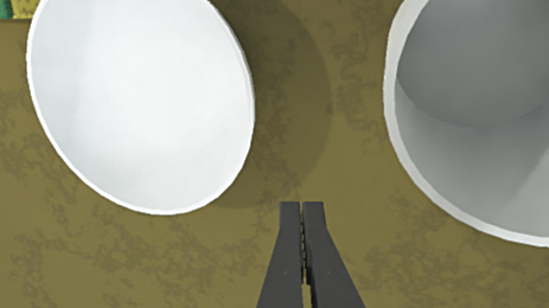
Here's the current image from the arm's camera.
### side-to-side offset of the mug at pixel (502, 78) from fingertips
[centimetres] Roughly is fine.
11 cm right

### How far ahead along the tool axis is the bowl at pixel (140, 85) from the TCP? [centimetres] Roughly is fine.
11 cm

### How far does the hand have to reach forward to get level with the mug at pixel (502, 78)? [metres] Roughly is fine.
0.06 m

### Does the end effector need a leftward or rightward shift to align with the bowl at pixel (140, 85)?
left

